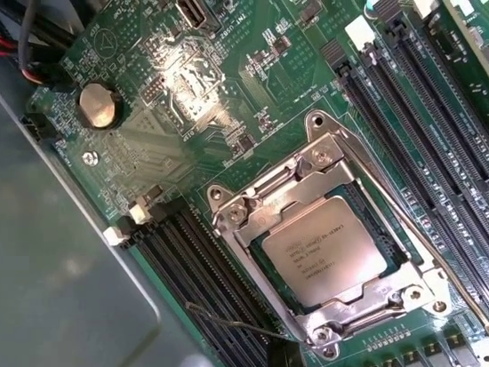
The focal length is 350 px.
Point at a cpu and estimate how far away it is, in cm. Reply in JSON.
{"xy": [325, 248], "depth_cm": 15.0}
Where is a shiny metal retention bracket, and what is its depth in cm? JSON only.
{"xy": [267, 200], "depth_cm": 15.4}
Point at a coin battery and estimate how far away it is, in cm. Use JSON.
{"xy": [97, 104], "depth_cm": 16.5}
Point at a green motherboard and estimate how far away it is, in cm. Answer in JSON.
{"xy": [195, 80], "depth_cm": 15.4}
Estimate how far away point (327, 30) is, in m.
0.134
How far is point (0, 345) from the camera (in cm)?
12.3
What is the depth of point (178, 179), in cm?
17.0
